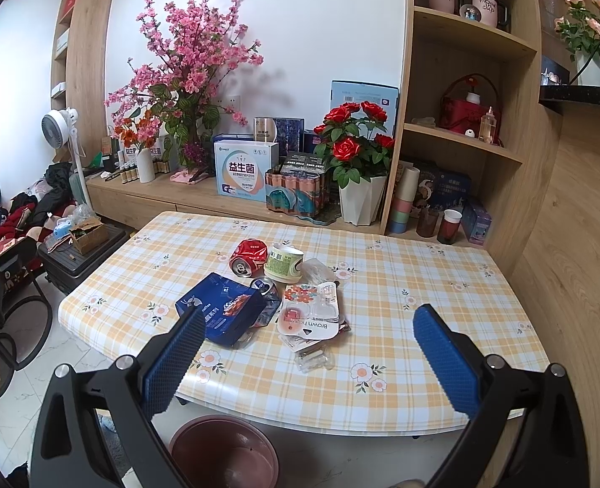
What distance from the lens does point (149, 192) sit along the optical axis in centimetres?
117.0

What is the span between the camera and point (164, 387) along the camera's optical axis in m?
0.072

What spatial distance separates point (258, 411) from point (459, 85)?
3.831ft

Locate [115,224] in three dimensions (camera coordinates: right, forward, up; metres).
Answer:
(-1.251, 1.424, 0.124)

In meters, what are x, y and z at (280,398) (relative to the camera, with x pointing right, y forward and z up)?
(-0.034, 0.360, -0.247)

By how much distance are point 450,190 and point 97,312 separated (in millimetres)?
1259

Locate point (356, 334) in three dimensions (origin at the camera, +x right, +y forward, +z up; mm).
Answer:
(109, 475, -178)

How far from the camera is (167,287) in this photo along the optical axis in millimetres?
556

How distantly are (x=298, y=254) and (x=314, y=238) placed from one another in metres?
0.224

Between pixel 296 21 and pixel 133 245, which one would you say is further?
pixel 296 21

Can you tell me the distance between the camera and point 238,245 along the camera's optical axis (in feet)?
2.369

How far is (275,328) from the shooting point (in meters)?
0.486

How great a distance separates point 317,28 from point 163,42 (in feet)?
2.237

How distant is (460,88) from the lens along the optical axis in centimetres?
72.5

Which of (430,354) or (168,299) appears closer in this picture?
(430,354)

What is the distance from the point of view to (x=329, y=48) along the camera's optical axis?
0.886 meters

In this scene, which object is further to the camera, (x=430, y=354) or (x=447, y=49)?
(x=447, y=49)

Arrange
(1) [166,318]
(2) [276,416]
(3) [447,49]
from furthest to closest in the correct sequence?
(3) [447,49] → (1) [166,318] → (2) [276,416]

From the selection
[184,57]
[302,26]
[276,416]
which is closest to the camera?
[276,416]

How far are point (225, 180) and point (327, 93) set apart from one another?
1.942 feet

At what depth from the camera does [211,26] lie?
86.8 cm

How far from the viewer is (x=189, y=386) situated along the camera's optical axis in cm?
36.6

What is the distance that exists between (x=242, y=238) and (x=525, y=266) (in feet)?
3.091
